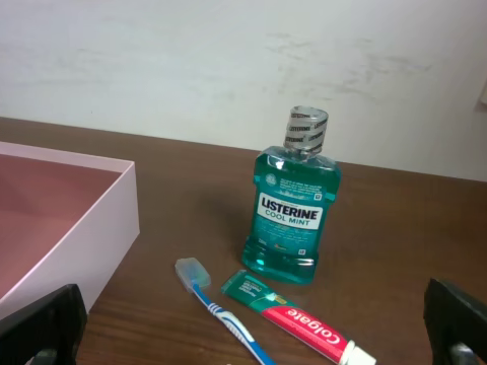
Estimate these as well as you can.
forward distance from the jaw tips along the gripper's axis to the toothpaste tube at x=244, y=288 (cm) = 17.0
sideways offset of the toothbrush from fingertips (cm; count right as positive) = -5.3
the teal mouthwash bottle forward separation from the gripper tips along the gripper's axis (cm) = 18.3
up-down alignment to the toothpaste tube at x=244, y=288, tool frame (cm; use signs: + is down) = +15.1
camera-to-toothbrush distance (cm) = 32.8
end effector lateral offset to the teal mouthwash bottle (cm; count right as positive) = +4.4
